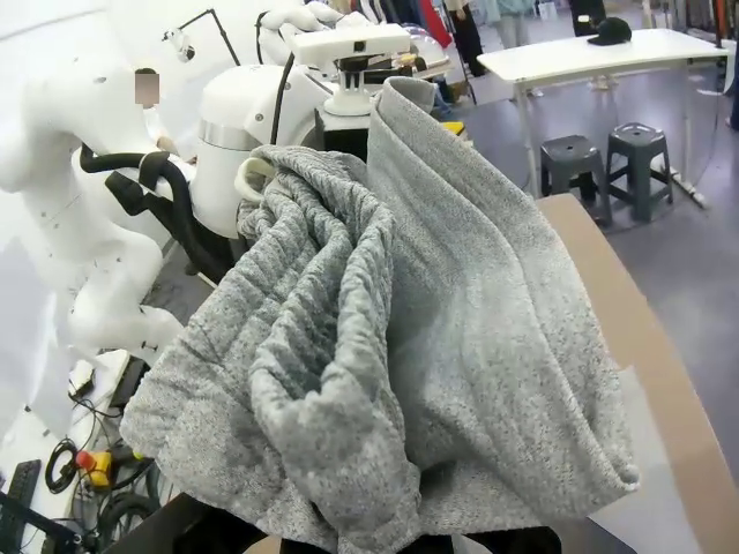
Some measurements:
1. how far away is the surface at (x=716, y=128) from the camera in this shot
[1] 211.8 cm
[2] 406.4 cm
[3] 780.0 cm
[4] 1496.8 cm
1
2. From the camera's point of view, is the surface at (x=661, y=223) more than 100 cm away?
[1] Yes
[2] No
1
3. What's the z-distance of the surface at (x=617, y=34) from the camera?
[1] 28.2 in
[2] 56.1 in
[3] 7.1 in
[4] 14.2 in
2
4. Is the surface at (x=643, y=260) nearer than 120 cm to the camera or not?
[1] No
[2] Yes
1
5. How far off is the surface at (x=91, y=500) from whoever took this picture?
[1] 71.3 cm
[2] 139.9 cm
1
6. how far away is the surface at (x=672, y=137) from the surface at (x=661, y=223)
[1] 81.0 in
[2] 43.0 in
2
